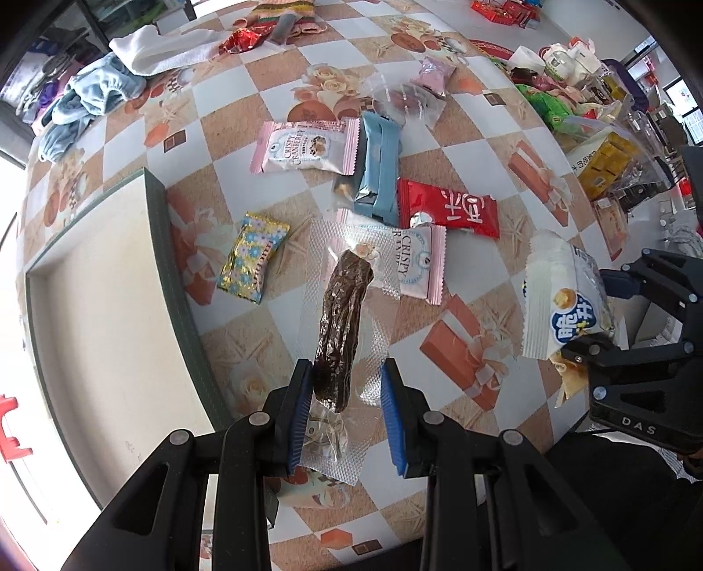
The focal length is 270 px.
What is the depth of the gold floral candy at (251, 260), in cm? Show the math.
True span ≈ 6.0 cm
Opposite edges: (237, 296), (269, 217)
Apparent span = √((269 - 237)² + (296 - 217)²) = 85 px
Depth = focal length × true span / apparent span = 270 × 6.0 / 85 = 19.1 cm
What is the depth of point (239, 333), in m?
0.18
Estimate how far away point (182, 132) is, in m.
0.19
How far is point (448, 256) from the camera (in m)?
0.20
